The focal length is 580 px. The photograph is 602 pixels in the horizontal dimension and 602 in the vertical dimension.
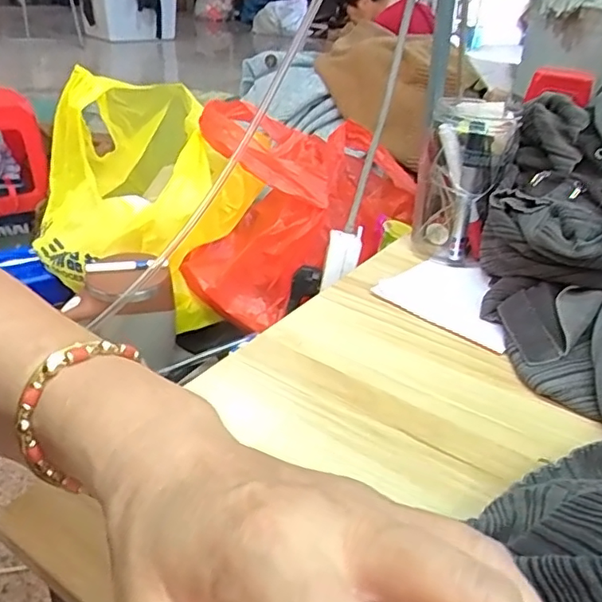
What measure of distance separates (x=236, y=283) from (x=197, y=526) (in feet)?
1.802

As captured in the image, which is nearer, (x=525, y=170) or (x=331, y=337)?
(x=331, y=337)

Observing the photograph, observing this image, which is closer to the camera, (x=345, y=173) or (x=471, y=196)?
(x=471, y=196)

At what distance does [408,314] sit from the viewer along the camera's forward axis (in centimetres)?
50.6

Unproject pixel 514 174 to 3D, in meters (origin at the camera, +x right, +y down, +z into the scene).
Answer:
(0.207, -0.122, 0.563)

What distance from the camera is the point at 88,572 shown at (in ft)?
0.926

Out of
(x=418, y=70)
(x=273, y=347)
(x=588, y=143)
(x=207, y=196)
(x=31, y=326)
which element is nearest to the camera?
(x=31, y=326)

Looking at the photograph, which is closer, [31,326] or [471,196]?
[31,326]

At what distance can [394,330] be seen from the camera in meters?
0.488

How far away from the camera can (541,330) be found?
0.456 m

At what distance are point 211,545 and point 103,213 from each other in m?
0.687

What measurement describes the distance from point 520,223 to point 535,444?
0.203 m

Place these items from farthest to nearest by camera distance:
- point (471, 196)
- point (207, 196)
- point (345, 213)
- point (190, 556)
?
point (345, 213)
point (207, 196)
point (471, 196)
point (190, 556)

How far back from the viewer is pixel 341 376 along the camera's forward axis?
42.6cm

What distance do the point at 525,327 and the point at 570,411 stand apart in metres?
0.082

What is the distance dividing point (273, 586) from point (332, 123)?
873mm

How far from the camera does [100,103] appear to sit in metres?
0.709

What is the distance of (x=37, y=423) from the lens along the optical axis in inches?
8.85

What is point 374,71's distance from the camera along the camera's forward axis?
2.963 ft

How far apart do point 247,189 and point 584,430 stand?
1.419ft

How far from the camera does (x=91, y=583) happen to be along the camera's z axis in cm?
27.7

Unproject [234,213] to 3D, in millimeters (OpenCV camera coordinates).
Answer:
(-77, -102, 679)

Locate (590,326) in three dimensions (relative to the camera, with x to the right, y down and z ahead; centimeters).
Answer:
(22.0, 2.0, 44.3)
